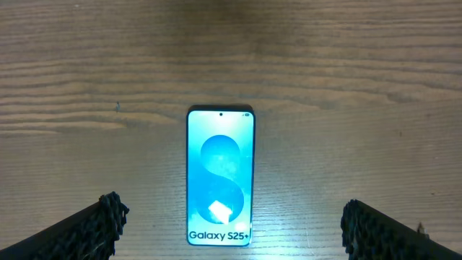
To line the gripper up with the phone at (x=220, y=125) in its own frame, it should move 1.3 centimetres to the left and 3.5 centimetres down.
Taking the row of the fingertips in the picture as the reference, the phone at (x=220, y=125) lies above it.
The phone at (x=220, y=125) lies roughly 16.5 centimetres from the fingertips.
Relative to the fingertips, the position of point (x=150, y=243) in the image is lower.
